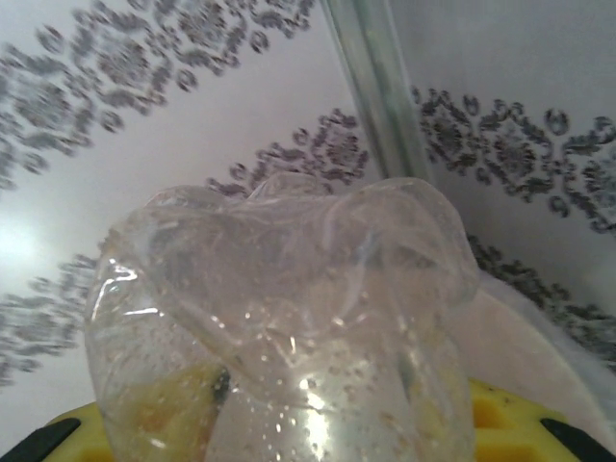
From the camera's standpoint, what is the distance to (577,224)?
0.21m

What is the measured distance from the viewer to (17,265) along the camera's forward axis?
28.3 centimetres

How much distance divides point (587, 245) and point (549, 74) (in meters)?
0.10

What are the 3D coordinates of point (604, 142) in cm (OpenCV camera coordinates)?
(13.6, -4.2, 17.2)

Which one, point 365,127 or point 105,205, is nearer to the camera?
point 105,205

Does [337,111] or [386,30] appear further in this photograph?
[337,111]

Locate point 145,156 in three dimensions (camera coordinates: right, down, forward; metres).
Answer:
(-0.121, -0.059, 0.282)

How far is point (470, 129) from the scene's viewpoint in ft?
0.83

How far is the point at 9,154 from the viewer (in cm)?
25.1

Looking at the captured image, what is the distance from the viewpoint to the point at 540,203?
232mm

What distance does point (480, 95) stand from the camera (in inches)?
8.93

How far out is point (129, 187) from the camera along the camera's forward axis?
287 millimetres

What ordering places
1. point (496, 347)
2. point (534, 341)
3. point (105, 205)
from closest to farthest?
point (534, 341) < point (496, 347) < point (105, 205)

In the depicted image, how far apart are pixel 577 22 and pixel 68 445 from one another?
8.33 inches

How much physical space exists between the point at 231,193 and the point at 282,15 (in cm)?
14.0

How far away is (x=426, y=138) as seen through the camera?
1.008ft

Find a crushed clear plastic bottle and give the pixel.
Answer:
(278, 317)

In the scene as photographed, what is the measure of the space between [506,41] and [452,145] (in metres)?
0.10
